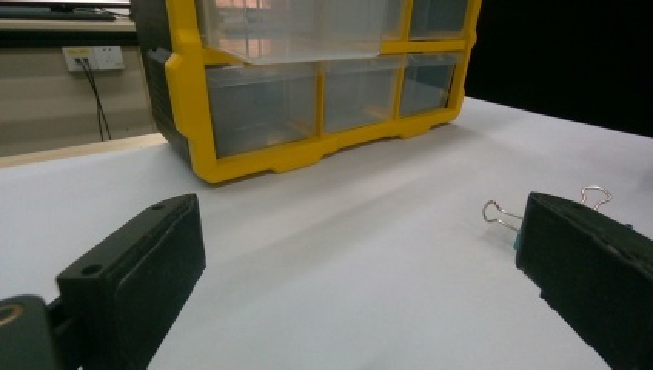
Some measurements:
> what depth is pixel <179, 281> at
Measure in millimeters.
77 millimeters or so.
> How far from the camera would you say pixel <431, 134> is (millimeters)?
It's about 467 millimeters away.
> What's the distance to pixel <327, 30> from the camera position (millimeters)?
Pixel <327, 30> sits about 235 millimeters away.
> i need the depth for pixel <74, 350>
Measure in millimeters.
About 55 millimeters.
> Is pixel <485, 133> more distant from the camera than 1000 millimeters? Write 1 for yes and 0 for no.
0
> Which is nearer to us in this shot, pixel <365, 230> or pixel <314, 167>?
I'd say pixel <365, 230>.
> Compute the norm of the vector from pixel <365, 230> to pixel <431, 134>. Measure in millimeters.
Looks like 259 millimeters.
